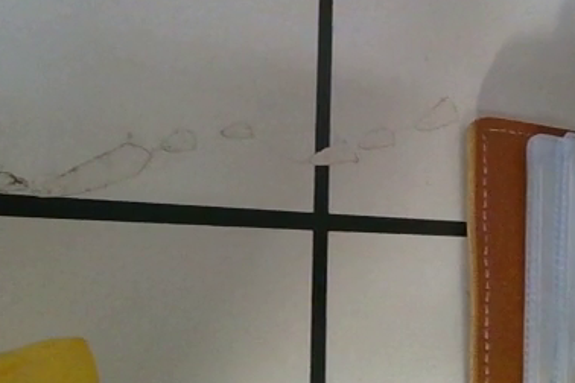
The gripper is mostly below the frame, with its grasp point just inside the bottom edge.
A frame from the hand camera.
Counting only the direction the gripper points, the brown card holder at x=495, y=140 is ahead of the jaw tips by 3in.
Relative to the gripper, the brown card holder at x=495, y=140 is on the right.
